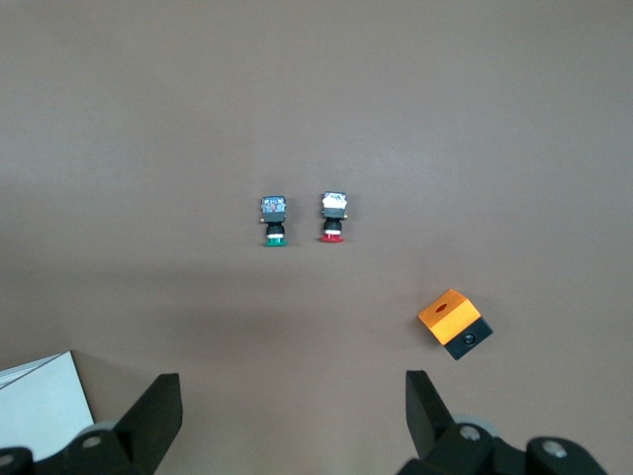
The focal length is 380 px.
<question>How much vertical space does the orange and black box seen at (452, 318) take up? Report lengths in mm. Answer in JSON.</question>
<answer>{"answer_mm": 78}</answer>
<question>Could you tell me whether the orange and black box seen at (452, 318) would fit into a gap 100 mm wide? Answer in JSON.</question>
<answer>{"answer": true}</answer>
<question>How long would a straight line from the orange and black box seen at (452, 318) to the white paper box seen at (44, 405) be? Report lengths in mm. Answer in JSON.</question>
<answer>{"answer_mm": 620}</answer>
